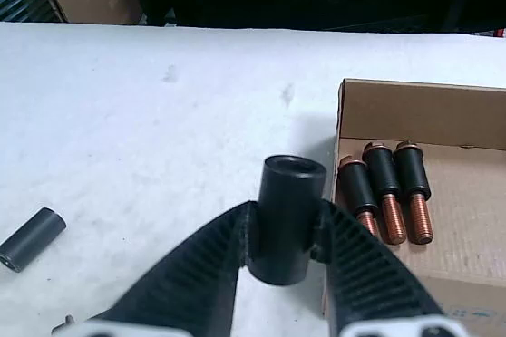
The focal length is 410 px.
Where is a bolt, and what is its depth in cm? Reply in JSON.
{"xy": [408, 155], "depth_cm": 26.4}
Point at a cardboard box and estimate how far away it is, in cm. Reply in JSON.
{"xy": [501, 263], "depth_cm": 22.8}
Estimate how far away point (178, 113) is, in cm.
32.9
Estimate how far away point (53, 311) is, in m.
0.207
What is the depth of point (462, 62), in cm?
38.7
